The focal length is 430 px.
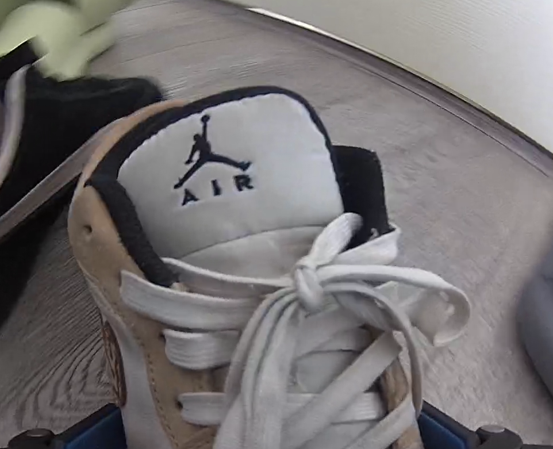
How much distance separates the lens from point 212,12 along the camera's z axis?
1.779 feet

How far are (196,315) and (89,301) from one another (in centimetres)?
11.0

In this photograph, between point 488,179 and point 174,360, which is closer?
point 174,360

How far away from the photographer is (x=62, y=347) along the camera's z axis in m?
0.16

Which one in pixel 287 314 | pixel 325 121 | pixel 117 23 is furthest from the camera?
pixel 117 23

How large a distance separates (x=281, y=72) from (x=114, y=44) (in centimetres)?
18.6

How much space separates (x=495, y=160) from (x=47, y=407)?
1.280 ft

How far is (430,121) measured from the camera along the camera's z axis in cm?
38.5

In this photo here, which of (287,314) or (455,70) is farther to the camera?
(455,70)

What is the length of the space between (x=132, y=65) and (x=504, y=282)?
362mm

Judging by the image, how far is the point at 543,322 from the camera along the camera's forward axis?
0.600ft

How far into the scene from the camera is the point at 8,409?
5.29 inches

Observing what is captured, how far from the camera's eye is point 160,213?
104 mm

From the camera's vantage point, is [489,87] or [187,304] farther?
[489,87]

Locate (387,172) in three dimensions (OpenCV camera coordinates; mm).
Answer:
(78, -38, 299)

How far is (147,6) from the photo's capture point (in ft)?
1.79

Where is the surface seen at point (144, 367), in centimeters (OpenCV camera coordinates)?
(-3.2, 3.4, 9.6)

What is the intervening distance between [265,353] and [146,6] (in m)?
0.60

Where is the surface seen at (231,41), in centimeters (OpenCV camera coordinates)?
(-4.9, -21.2, 45.7)

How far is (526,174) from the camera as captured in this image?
356mm

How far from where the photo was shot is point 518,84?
37.0cm

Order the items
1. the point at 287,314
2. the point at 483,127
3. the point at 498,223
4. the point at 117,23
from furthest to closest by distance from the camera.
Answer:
the point at 117,23 > the point at 483,127 > the point at 498,223 > the point at 287,314

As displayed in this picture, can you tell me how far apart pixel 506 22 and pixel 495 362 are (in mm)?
339
